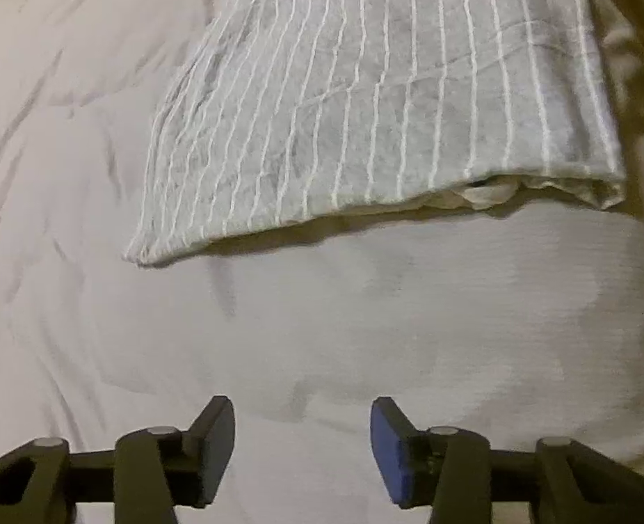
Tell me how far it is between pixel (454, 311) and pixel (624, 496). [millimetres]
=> Around 152 mm.
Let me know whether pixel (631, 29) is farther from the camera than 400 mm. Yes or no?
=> no
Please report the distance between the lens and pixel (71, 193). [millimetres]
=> 438 mm.
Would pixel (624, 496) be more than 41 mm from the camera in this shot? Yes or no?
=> yes
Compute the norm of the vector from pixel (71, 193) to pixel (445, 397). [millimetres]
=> Somewhere around 387 mm.
